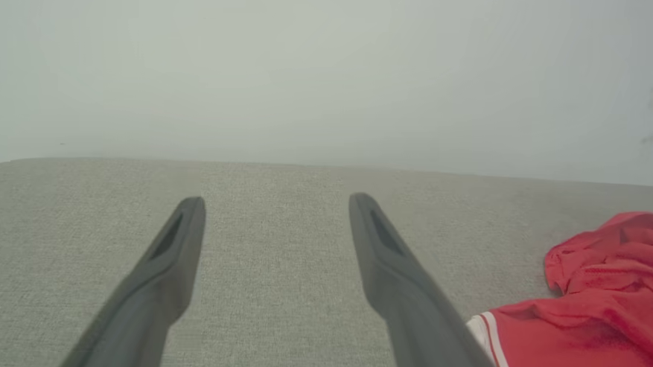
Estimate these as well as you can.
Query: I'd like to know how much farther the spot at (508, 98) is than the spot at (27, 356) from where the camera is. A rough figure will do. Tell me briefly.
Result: 47cm.
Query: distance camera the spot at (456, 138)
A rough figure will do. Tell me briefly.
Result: The depth is 71cm.
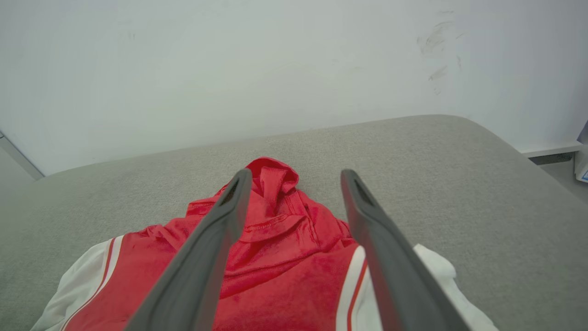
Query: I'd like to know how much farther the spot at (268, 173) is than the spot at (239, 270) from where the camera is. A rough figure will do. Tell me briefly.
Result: 7cm.
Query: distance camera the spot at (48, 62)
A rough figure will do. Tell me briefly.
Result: The depth is 58cm.
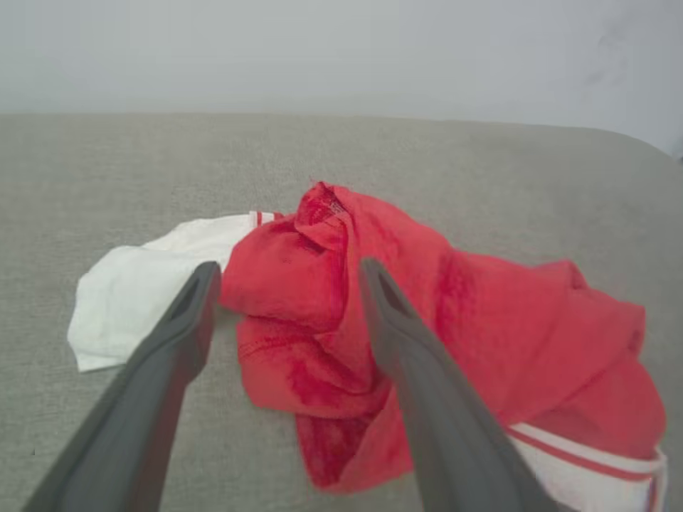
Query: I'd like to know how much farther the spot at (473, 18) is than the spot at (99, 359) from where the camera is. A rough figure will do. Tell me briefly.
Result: 39cm.
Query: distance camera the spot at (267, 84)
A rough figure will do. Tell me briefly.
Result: The depth is 54cm.
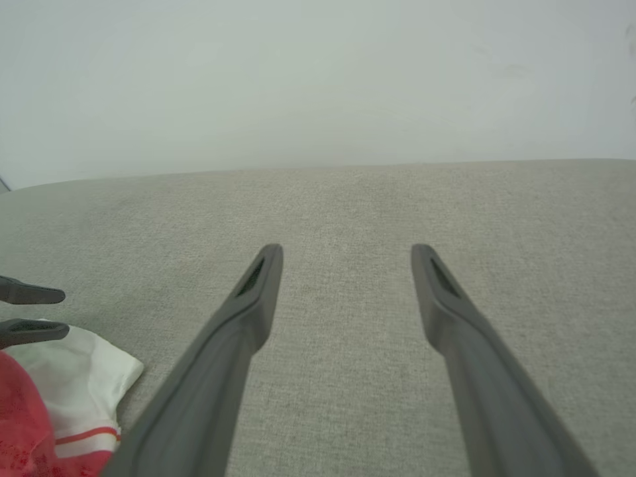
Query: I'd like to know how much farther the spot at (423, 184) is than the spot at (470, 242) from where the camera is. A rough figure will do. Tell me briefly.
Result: 10cm.
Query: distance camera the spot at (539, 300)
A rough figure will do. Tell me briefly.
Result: The depth is 22cm.
